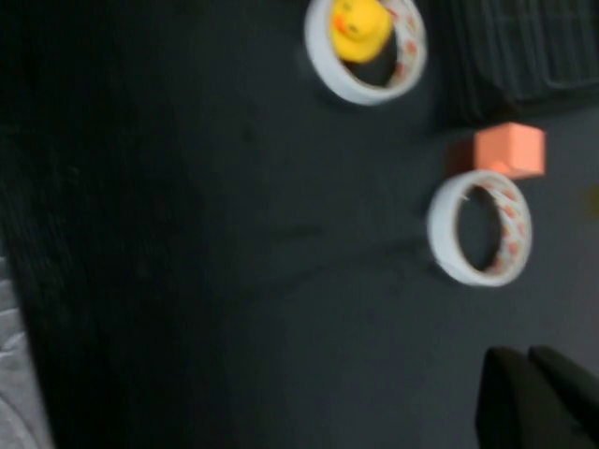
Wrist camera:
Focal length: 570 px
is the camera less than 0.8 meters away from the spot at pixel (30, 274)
yes
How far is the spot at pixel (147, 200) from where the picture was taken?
0.34 meters
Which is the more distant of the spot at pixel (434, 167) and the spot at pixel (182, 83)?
the spot at pixel (434, 167)
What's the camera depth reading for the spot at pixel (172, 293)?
0.34 meters
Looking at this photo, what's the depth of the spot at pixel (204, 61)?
0.36 meters
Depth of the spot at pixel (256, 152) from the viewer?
0.38 meters
